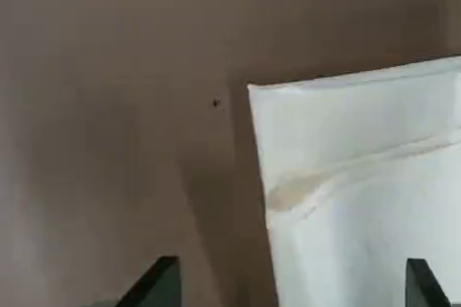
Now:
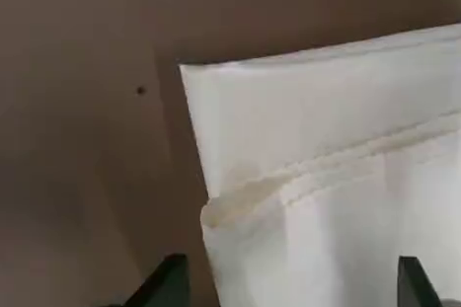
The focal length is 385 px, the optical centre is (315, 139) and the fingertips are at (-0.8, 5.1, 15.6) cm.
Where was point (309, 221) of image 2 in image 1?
[343, 211]
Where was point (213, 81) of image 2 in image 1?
[273, 99]
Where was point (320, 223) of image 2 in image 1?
[351, 213]
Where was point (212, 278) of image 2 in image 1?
[270, 254]
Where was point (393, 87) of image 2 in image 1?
[408, 106]
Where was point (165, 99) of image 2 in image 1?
[232, 111]
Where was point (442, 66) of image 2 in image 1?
[447, 91]
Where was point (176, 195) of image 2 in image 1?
[238, 188]
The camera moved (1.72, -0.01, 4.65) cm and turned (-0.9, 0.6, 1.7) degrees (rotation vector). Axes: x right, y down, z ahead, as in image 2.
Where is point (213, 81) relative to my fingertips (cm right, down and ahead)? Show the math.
Match in image 1: (273, 99)
Lens distortion: small
Corrected for the turn = (273, 99) rotated by (0.9, -0.6, -1.7) degrees = (268, 94)
Shift in x = 268 − 213 = 55 px
Pixels from centre = 268 − 315 = -47 px
Depth = (focal length × move right − pixels from centre × move ahead) / shift = (385 × 1.72 − (-47) × 4.65) / 55 = (662.2 − (-218.55)) / 55 = 880.75 / 55 = 16.0 cm
Right of the camera = (x − centre x) × depth / focal length = (213 − 315) × 16.0 / 385 = -4.2 cm
Down from the camera = (y − centre y) × depth / focal length = (81 − 139) × 16.0 / 385 = -2.4 cm
From the fingertips = (right, down, depth) − fingertips = (-4.2, -2.4, 16.0) − (-0.8, 5.1, 15.6) = (-3.4, -7.5, 0.4) cm
Is that point where the fingertips would close? no
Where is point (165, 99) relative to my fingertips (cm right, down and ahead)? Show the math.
Match in image 1: (232, 111)
Lens distortion: small
Corrected for the turn = (232, 111) rotated by (0.9, -0.6, -1.7) degrees = (227, 107)
Shift in x = 227 − 165 = 62 px
Pixels from centre = 227 − 315 = -88 px
Depth = (focal length × move right − pixels from centre × move ahead) / shift = (385 × 1.72 − (-88) × 4.65) / 62 = (662.2 − (-409.2)) / 62 = 1071.4 / 62 = 17.3 cm
Right of the camera = (x − centre x) × depth / focal length = (165 − 315) × 17.3 / 385 = -6.7 cm
Down from the camera = (y − centre y) × depth / focal length = (99 − 139) × 17.3 / 385 = -1.8 cm
From the fingertips = (right, down, depth) − fingertips = (-6.7, -1.8, 17.3) − (-0.8, 5.1, 15.6) = (-5.9, -6.9, 1.7) cm
Is that point where the fingertips would close? no
